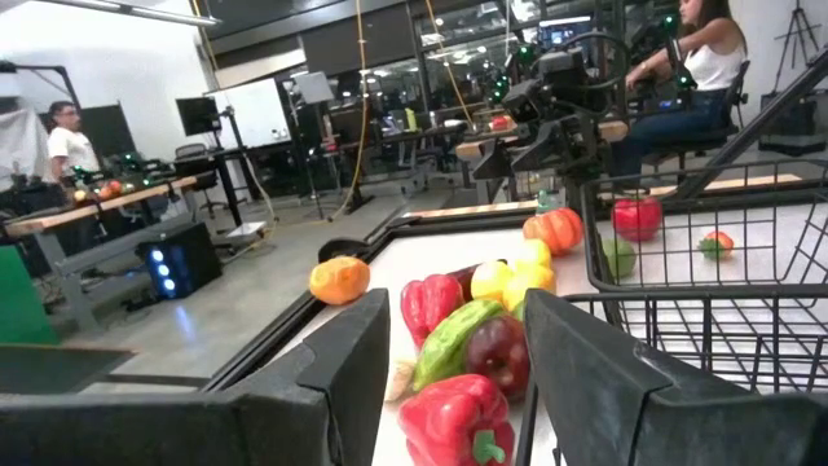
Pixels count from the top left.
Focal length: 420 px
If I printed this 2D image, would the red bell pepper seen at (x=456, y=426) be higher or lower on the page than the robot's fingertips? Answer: In the 2D image, the red bell pepper seen at (x=456, y=426) appears lower than the robot's fingertips.
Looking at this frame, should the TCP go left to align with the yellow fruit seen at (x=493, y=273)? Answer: no
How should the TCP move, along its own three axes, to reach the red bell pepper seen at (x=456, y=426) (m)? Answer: Move the gripper 0.013 m right, 0.143 m down and 0.106 m forward.
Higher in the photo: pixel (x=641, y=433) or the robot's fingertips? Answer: The robot's fingertips are higher in the photo.
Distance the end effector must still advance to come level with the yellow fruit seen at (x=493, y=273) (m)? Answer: Close to 0.354 m.
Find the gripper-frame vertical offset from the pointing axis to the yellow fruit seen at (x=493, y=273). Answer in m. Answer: The up/down move of the end effector in its own frame that lines it up with the yellow fruit seen at (x=493, y=273) is 0.154 m down.
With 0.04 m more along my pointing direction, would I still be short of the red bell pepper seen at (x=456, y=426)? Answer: yes
